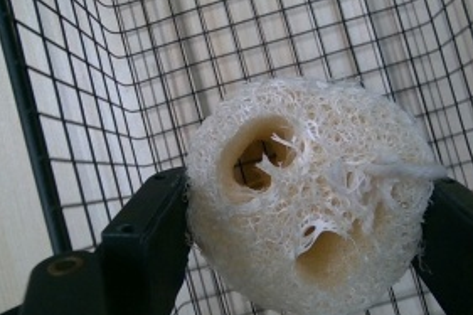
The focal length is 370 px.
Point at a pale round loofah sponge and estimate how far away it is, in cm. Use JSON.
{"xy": [313, 167], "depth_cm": 7.5}
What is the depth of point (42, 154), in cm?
9.5
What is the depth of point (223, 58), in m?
0.17
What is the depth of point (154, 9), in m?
0.17
